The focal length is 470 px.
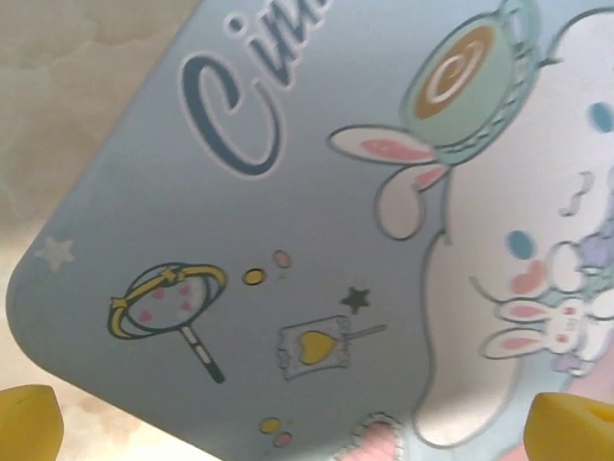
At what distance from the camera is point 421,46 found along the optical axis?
0.302 feet

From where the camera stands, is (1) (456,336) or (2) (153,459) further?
(2) (153,459)

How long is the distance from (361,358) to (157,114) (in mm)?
61

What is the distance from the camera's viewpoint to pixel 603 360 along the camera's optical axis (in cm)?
11.4

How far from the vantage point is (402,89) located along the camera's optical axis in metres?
0.092

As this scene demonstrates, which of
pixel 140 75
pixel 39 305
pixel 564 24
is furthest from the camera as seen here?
pixel 140 75

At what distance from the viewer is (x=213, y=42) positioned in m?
0.082

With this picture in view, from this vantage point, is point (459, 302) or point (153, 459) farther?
point (153, 459)

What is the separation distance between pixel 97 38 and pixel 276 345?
0.115m

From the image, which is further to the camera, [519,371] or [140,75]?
[140,75]

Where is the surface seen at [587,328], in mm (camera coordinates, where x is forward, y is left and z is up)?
(111, -66, -23)

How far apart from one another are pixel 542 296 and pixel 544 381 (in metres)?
0.021

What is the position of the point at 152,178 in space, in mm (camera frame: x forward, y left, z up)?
(82, 27, 9)

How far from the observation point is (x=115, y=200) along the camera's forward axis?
81 millimetres

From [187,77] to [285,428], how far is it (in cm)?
6.9

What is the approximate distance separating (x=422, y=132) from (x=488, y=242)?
0.092 feet

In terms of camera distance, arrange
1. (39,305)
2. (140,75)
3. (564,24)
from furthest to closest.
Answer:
(140,75) > (564,24) > (39,305)

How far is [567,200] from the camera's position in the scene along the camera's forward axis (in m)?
0.106

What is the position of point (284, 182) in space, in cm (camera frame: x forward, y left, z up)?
(8.8, 0.4, 0.9)

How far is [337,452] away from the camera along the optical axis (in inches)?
3.80

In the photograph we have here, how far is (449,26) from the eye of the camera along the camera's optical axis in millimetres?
93

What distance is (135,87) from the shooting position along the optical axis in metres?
0.149
